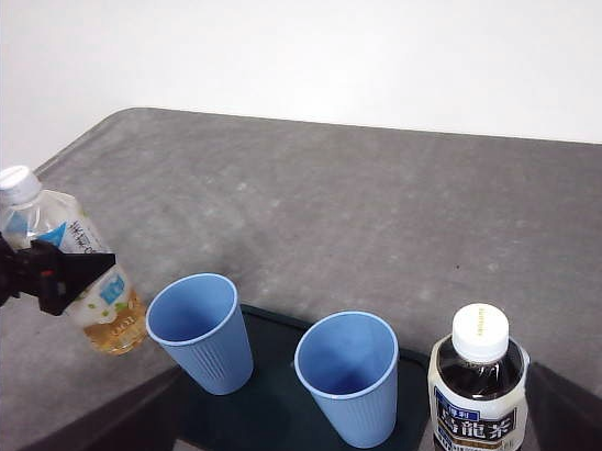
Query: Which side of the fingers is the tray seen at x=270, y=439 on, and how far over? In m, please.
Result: 0.079 to the left
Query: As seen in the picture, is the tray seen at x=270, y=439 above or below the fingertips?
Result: below
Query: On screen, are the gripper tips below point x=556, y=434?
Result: no
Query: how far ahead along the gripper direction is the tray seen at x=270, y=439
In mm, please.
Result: 267
